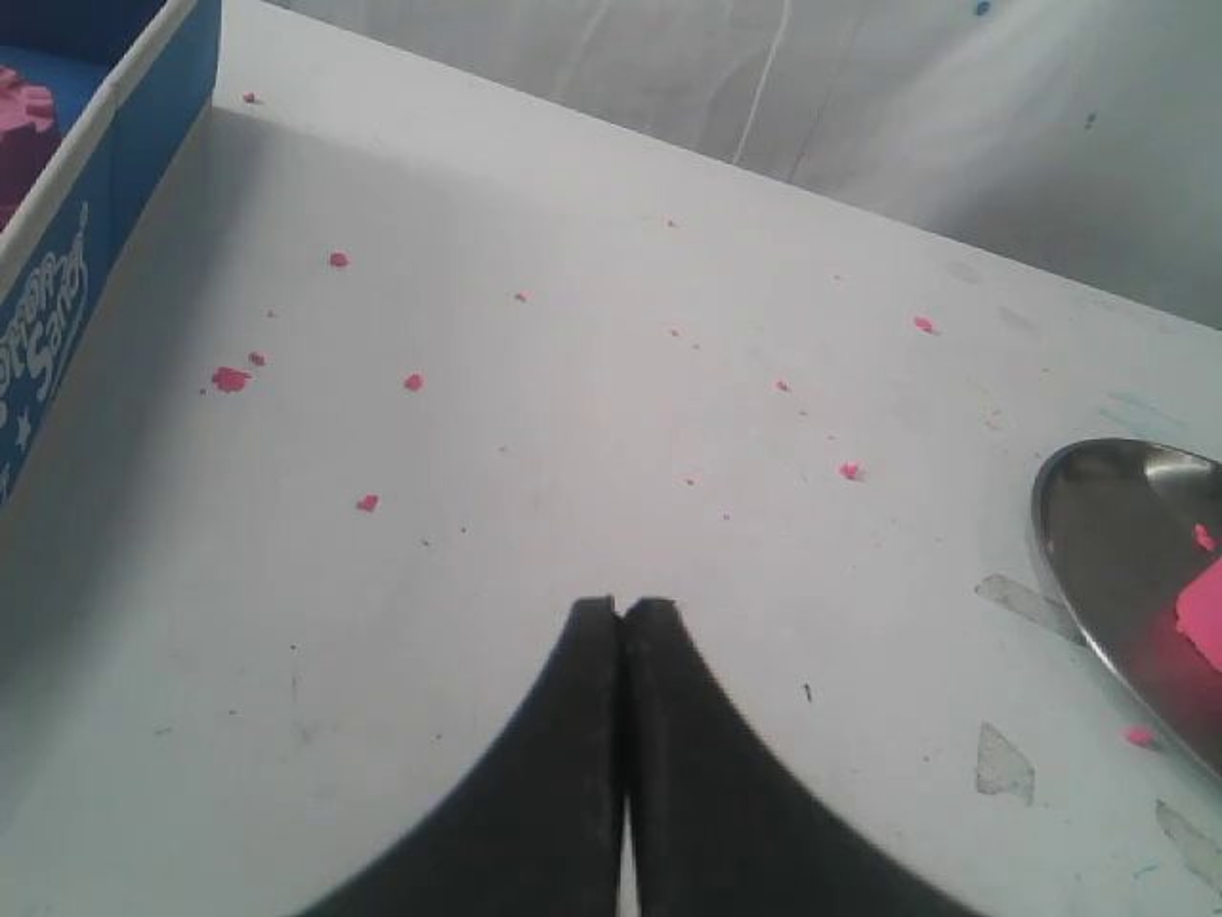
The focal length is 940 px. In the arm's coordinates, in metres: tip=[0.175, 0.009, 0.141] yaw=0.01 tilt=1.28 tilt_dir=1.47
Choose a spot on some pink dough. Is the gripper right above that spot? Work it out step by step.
Pink dough: at (41, 132)
Going straight down, the gripper lands: below the image
Gap right in the image ~ -0.205 m
Gap up in the image ~ 0.306 m
Image right, in the arm's axes = (cos(yaw), sin(yaw)) = (cos(0.01), sin(0.01)) = (1.000, 0.010)
Image up, in the arm's axes = (-sin(yaw), cos(yaw)) = (-0.010, 1.000)
Move = gap right * image right + gap up * image up = -0.205 * (1.000, 0.010) + 0.306 * (-0.010, 1.000) = (-0.208, 0.304) m
New position = tip + move = (0.175, 0.009) + (-0.208, 0.304) = (-0.033, 0.313) m
Length of the move = sqrt((-0.208)**2 + 0.304**2) = 0.368 m
Lined up (within 0.02 m)? 0.368 >= 0.02, so no
